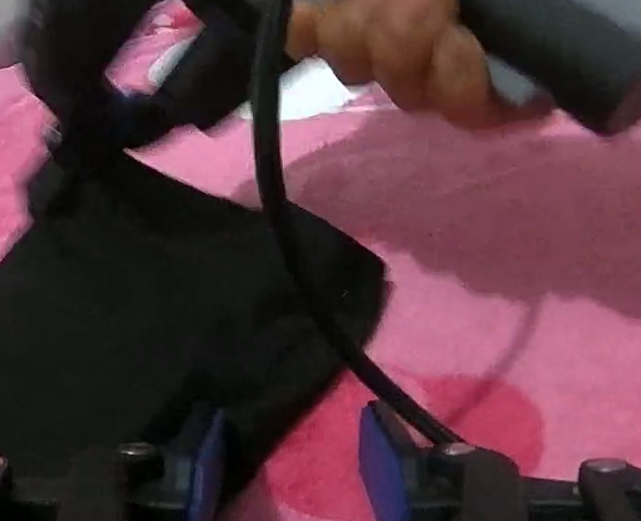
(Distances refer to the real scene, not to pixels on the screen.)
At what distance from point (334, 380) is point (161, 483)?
3.26 inches

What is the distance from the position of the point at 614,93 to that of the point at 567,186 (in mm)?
99

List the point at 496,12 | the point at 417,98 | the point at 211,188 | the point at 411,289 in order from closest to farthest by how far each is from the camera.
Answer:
the point at 496,12 → the point at 417,98 → the point at 411,289 → the point at 211,188

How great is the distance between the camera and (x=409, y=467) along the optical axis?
10.8 cm

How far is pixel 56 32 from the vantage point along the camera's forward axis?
0.18 m

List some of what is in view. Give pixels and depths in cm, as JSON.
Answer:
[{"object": "black garment", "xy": [133, 335], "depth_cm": 20.8}, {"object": "pink plush blanket", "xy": [608, 325], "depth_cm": 16.5}]

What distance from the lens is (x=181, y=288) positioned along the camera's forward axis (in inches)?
8.62

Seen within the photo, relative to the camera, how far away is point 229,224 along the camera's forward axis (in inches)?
9.40

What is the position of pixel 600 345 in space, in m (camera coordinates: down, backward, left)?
(0.021, -0.162, -0.069)

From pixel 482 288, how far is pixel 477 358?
26mm

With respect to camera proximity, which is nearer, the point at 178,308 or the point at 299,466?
the point at 299,466

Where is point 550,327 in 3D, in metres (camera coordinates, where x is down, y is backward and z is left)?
(0.017, -0.172, -0.059)

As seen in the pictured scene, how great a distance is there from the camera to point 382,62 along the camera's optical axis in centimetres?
14.9

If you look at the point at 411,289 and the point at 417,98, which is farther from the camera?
the point at 411,289

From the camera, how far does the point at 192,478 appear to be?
0.11m

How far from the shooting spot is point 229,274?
219mm

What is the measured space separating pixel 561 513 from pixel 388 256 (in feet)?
0.42

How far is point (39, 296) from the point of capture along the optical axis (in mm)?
233
